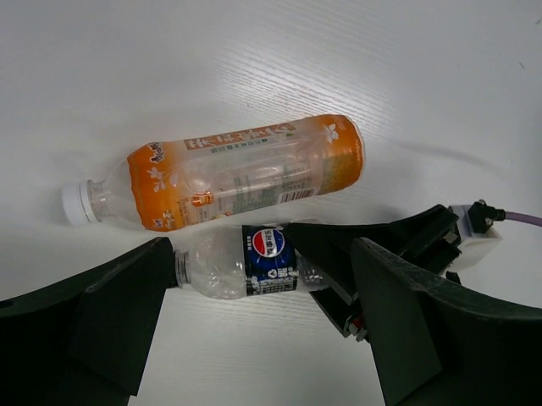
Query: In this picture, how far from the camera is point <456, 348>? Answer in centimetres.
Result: Maybe 6.7 centimetres.
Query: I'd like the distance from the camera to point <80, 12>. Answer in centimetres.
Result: Approximately 23.8 centimetres.
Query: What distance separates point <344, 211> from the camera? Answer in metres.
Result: I'd say 0.335 metres.
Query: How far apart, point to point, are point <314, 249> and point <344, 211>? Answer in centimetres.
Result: Close to 10.0 centimetres.
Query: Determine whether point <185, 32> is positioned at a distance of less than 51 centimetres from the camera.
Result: yes
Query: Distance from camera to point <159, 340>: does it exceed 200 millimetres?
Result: yes
